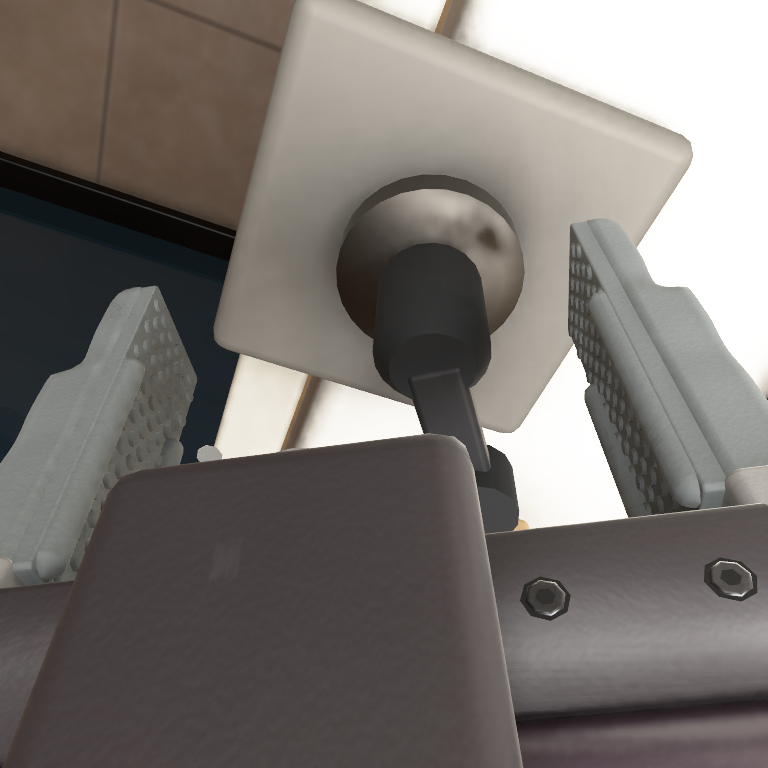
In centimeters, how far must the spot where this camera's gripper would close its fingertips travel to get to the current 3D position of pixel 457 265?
2.7

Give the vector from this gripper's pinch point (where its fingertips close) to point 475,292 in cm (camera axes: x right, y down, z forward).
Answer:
(2.6, -0.4, 0.8)

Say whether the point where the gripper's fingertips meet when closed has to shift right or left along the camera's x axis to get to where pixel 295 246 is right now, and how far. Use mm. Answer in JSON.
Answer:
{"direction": "left", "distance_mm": 22}

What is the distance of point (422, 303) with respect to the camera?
0.500 feet

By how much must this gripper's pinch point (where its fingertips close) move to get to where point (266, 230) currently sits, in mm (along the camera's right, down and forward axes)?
(-30, -26, 35)

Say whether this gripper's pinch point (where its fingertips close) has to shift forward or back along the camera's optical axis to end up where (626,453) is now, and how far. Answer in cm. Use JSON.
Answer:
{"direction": "back", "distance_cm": 3.6}

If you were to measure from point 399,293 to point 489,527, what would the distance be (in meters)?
0.066

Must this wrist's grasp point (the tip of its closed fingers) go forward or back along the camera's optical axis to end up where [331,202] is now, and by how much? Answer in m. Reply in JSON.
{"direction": "forward", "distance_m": 0.029}

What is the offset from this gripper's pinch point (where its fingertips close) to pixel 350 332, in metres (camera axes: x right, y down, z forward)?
(-0.007, 0.002, 0.055)

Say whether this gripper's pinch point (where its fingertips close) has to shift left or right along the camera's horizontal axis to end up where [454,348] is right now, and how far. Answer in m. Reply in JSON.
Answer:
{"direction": "right", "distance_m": 0.019}

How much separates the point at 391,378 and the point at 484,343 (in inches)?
0.90

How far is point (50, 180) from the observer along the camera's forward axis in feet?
3.601

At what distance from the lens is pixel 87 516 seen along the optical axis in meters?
0.107

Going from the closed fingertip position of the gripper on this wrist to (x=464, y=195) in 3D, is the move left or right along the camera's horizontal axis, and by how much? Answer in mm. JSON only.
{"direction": "right", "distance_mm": 24}

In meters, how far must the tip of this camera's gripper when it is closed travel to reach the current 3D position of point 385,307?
0.005

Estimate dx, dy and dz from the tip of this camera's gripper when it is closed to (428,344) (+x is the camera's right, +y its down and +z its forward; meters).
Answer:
(0.013, 0.009, -0.006)

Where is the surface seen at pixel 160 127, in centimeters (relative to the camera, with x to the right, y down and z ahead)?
(-34.9, -40.1, 106.4)

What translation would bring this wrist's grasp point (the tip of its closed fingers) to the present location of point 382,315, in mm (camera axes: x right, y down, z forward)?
(3, 2, 3)

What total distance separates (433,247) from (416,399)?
0.041 m

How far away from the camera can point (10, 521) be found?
0.329 feet
